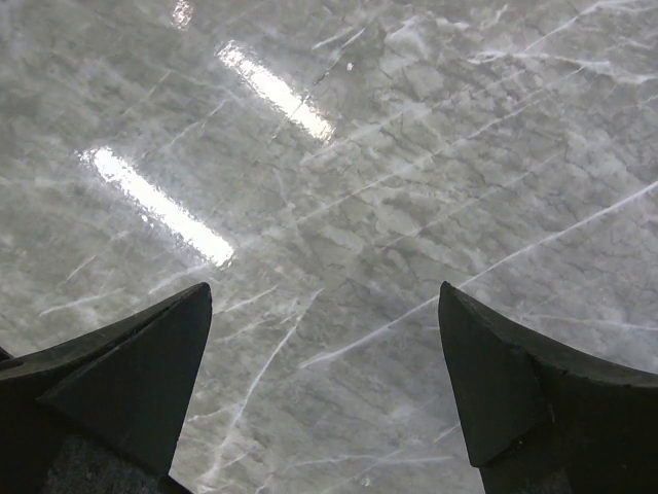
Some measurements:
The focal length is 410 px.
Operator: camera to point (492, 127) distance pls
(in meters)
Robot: Approximately 0.229 m.
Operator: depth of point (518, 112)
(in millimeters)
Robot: The camera is 228 mm from point (518, 112).
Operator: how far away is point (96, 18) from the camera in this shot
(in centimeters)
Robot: Close to 22.0 cm.
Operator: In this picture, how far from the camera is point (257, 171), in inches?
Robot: Looks like 9.0 in.
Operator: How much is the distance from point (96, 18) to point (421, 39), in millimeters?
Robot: That's roughly 179 mm.
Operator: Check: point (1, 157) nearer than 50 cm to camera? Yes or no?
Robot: Yes.
